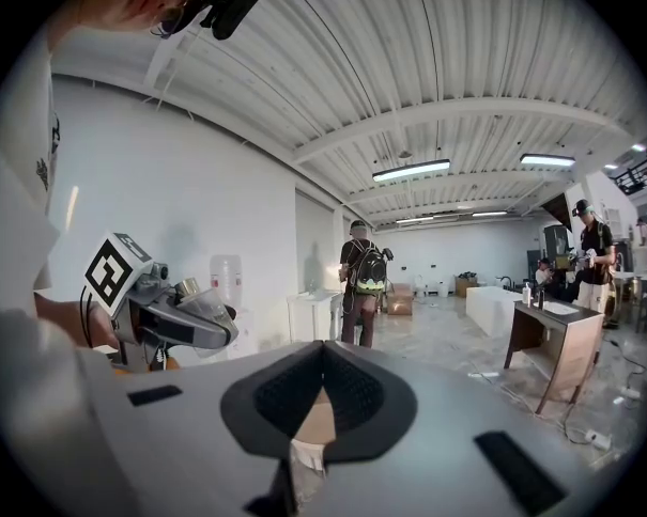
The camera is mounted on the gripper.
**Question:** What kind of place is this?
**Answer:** A large indoor workshop or warehouse-like room

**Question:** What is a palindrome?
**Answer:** A palindrome is a word or phrase that reads the same forwards and backwards, such as "level".

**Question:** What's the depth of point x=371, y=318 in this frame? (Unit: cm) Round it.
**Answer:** Approximately 186 cm

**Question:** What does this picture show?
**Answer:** It is a wide-angle view over a gripper in a large white-walled room, with another gripper-like device on the left and several people around.

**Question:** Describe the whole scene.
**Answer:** A gripper with dark jaws fills the bottom of the view, and a device with a black and white square marker is at the left. Beyond them, a person wearing a backpack stands near the wall, while other people are on the right near a wooden desk. The room has white walls, a ribbed ceiling with long lights, and some boxes at the back.

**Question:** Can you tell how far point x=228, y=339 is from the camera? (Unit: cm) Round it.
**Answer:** Approximately 16 cm

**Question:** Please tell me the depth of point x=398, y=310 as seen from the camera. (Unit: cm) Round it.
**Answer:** Approximately 371 cm

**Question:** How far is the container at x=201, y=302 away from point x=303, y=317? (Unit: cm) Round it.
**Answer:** Approximately 209 cm

